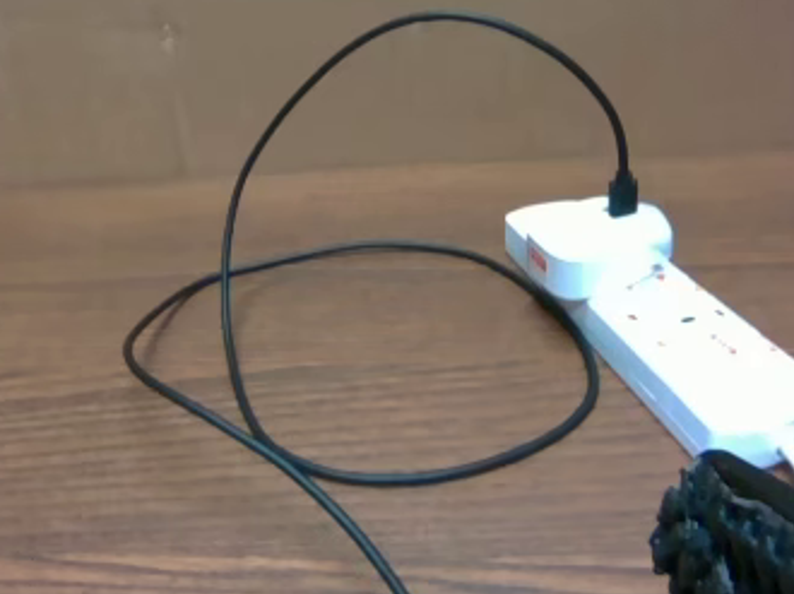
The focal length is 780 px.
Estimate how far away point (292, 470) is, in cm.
31.3
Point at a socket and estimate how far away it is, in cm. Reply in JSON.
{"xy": [674, 330], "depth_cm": 35.9}
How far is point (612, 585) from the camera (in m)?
0.276
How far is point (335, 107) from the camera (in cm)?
61.5
